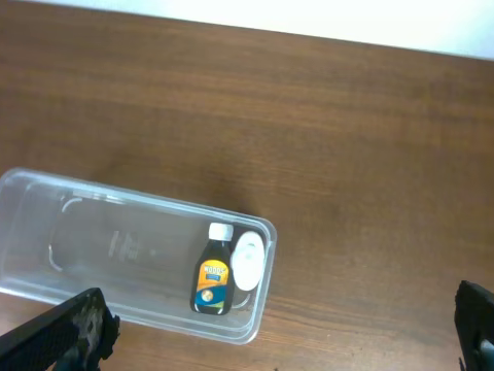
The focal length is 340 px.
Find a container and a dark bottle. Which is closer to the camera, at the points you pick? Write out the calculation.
Container: at (77, 235), depth: about 46.4 cm
Dark bottle: at (212, 294), depth: about 41.4 cm
Compare the depths: 41.4 < 46.4
Closer to the camera: dark bottle
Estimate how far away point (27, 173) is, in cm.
38.9
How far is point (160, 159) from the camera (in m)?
0.485
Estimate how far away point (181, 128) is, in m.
0.494
